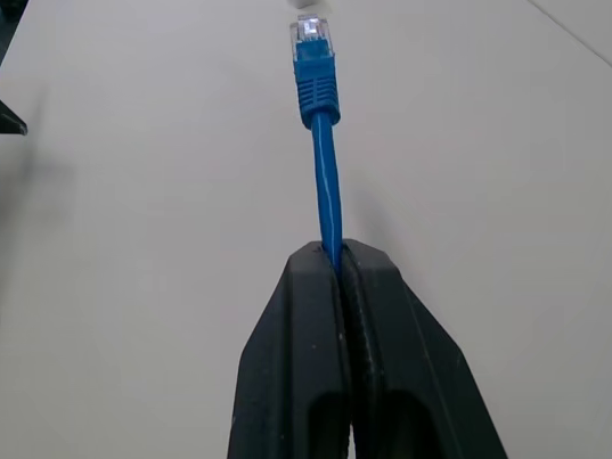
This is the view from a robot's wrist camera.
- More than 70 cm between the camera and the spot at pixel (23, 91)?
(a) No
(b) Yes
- a
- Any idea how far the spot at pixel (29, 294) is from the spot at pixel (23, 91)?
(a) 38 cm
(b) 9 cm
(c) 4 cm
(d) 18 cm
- d
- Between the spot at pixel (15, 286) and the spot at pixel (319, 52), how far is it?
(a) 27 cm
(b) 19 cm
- b
